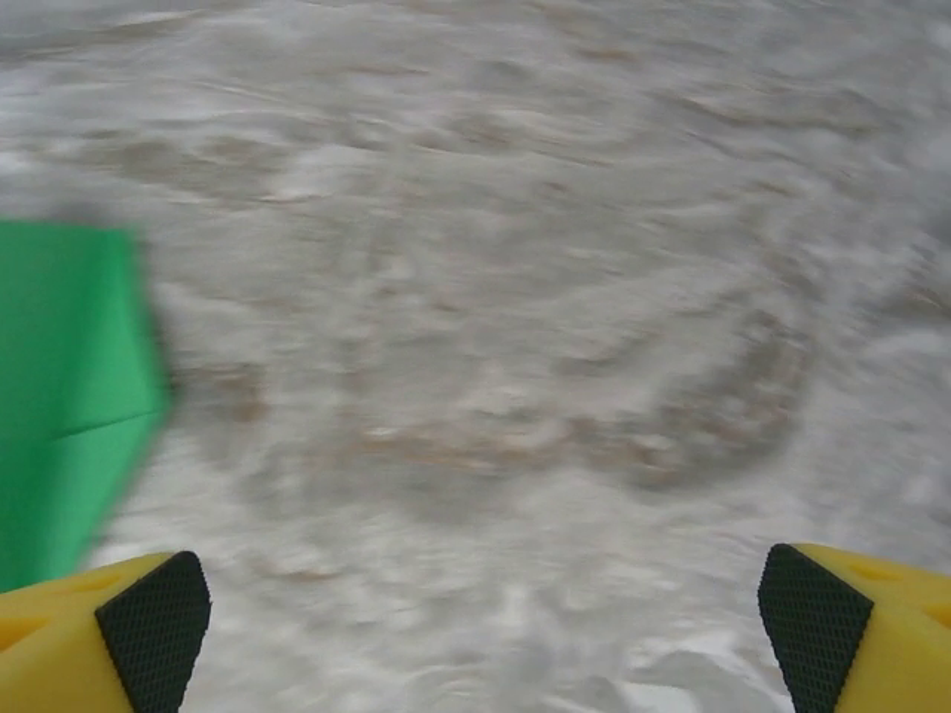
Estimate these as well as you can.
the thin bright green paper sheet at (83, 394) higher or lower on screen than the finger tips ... higher
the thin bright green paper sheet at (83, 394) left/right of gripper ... left
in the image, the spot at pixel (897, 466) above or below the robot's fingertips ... above
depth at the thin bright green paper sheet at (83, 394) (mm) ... 267
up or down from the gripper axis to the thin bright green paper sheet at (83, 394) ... down
